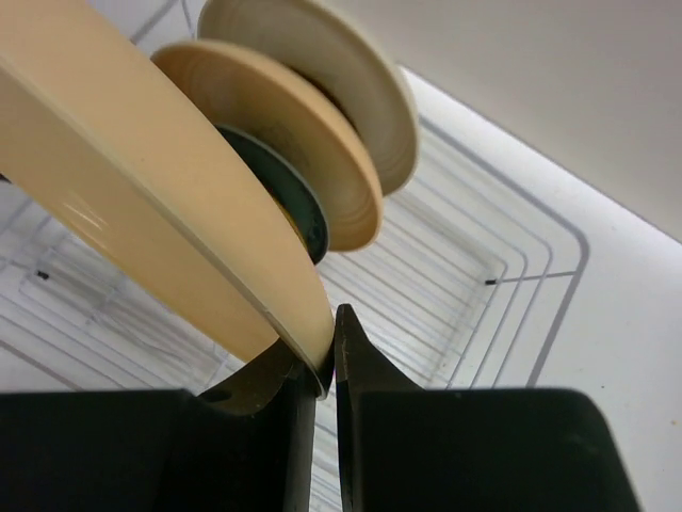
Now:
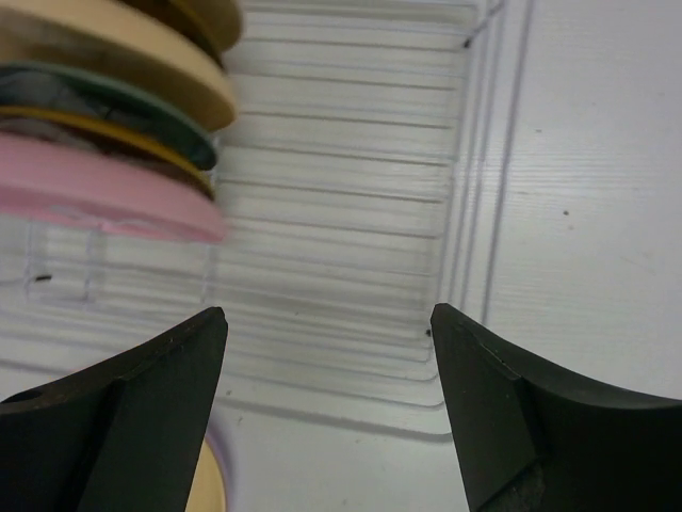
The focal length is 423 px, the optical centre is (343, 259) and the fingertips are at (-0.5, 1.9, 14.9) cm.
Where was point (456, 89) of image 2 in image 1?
[472, 307]
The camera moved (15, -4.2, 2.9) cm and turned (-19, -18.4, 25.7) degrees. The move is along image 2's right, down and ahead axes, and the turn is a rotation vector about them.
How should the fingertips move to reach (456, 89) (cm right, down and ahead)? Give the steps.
In image 1: (472, 307)
Lens distortion: small
Without the rotation = (472, 307) rotated by (19, 18.4, -25.7) degrees = (625, 53)
Parallax in x = 625 - 456 = 169 px
Pixels from centre = 625 - 343 = 282 px
Depth = (focal length * move right - pixels from centre * move ahead) / parallax = (423 * 15 - 282 * 2.9) / 169 = (6345 - 817.8) / 169 = 5527.2 / 169 = 32.7 cm
Right of the camera ~ 8.9 cm
Down from the camera ~ -13.3 cm
Offset = (right, down, depth) - fingertips = (8.9, -13.3, 32.7) - (-0.5, 1.9, 14.9) = (9.4, -15.2, 17.8) cm
Between the fingers? no
